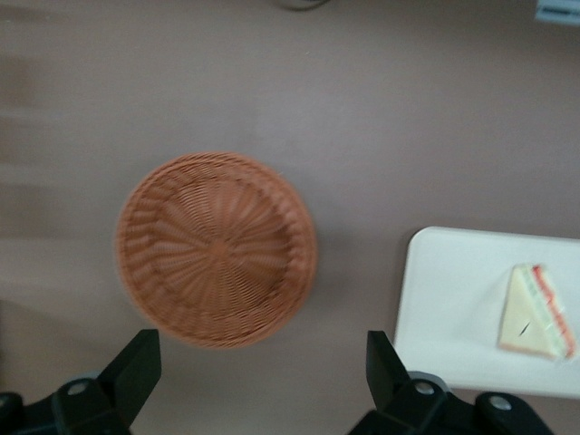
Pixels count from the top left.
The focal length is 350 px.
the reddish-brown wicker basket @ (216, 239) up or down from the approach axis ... down
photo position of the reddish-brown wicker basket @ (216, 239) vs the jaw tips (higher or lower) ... higher
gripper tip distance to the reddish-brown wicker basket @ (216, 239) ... 40 cm
